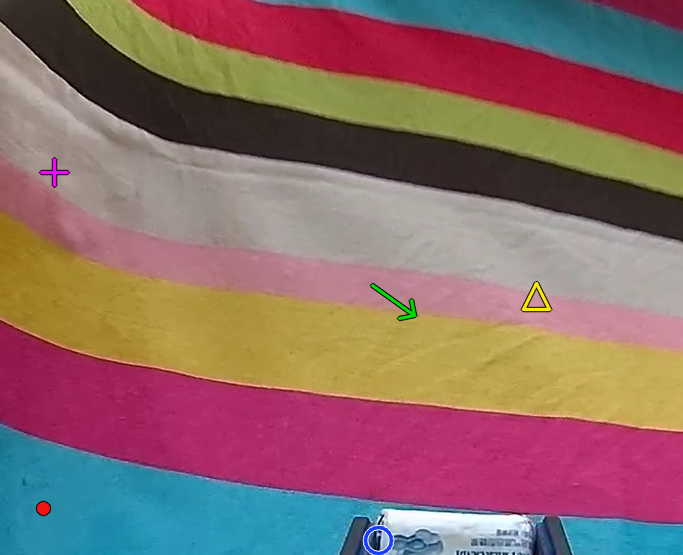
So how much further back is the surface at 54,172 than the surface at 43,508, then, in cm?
7 centimetres

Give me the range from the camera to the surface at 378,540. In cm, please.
11 centimetres

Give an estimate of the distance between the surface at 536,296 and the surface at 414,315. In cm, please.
6 centimetres

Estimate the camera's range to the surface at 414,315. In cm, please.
25 centimetres

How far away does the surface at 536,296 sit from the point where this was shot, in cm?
25 centimetres

